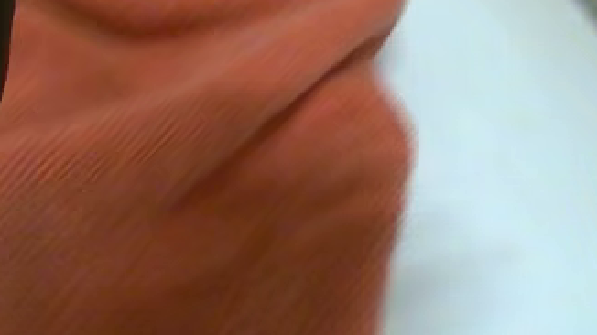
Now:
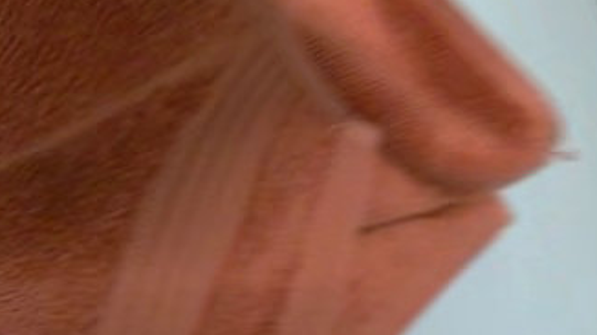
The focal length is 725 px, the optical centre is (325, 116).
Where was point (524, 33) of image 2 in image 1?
[563, 91]
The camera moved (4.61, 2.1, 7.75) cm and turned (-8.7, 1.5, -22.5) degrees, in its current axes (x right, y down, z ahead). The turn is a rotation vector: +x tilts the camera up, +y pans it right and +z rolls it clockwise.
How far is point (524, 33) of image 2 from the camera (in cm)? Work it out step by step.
Same point in image 1: (563, 91)
Lens distortion: small
Without the rotation = (563, 91) rotated by (8.7, -1.5, 22.5) degrees = (557, 73)
Disparity in y = 73 - 33 = 40 px
Pixels from centre = 73 - 116 = -43 px
Depth = (focal length * move down - pixels from centre * move ahead) / disparity = (725 * 2.1 - (-43) * 7.75) / 40 = (1522.5 - (-333.25)) / 40 = 1855.75 / 40 = 46.4 cm
